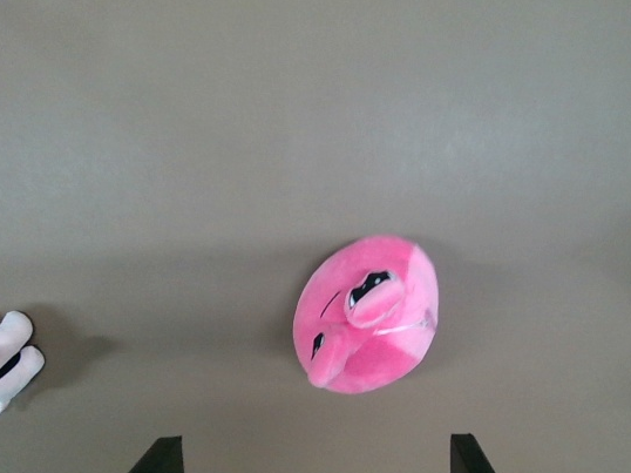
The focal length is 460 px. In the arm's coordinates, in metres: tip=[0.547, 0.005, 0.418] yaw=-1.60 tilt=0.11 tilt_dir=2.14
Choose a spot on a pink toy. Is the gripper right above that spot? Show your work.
Pink toy: pixel (366, 312)
Where the gripper would land: (359, 288)
Gap right in the picture ~ 0.008 m
Gap up in the picture ~ -0.018 m
Picture right, in the arm's axes = (cos(yaw), sin(yaw)) = (cos(-1.60), sin(-1.60)) = (-0.029, -1.000)
Picture up, in the arm's axes = (-sin(yaw), cos(yaw)) = (1.000, -0.029)
Move = gap right * picture right + gap up * picture up = 0.008 * (-0.029, -1.000) + (-0.018) * (1.000, -0.029) = (-0.018, -0.007) m
New position = tip + move = (0.547, 0.005) + (-0.018, -0.007) = (0.529, -0.002) m
Length of the move = sqrt((-0.018)**2 + (-0.007)**2) = 0.019 m
Lined up (within 0.02 m)? 0.019 < 0.02, so yes
